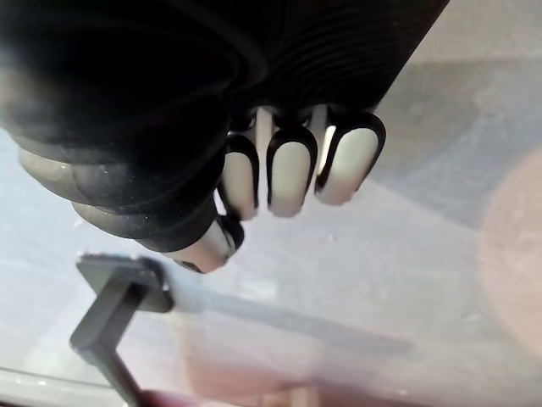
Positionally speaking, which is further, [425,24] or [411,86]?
[411,86]

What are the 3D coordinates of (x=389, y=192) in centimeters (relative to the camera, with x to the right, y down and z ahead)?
(7.4, -1.1, 15.1)

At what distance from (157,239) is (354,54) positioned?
7.5 cm

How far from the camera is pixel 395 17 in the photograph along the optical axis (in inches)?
2.47

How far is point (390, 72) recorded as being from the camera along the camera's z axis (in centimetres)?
7.6

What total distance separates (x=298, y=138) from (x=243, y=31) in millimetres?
40

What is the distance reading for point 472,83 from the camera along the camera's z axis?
0.112 meters

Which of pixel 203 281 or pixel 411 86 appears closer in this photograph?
pixel 411 86

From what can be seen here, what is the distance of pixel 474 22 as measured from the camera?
0.099 metres

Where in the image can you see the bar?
(118, 301)

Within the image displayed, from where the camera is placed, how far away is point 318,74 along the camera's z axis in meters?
0.074

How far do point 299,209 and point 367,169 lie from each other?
0.031 m

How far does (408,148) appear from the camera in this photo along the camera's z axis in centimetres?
13.3

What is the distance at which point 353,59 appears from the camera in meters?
0.071

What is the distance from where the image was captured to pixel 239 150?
8.9 centimetres

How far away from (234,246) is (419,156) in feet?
0.356

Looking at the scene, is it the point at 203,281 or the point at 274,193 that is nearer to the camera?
the point at 274,193

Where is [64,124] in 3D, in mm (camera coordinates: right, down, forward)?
(-33, -14, 42)
